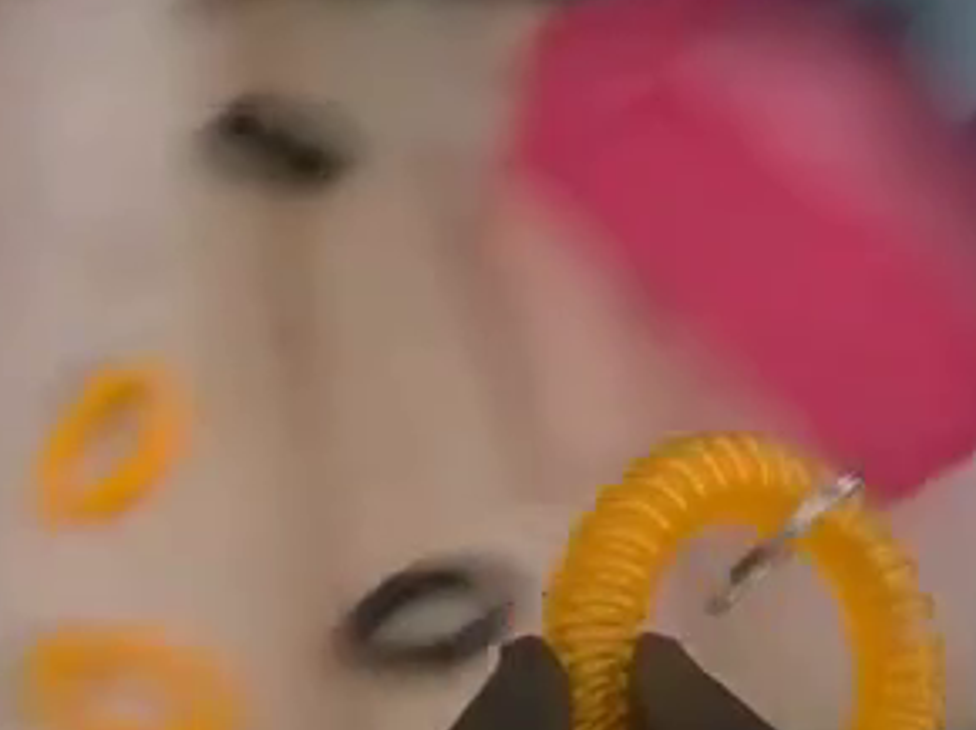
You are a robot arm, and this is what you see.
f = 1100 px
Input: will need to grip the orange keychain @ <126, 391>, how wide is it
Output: About 37 millimetres across.
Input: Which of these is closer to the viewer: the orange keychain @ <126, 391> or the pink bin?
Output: The orange keychain.
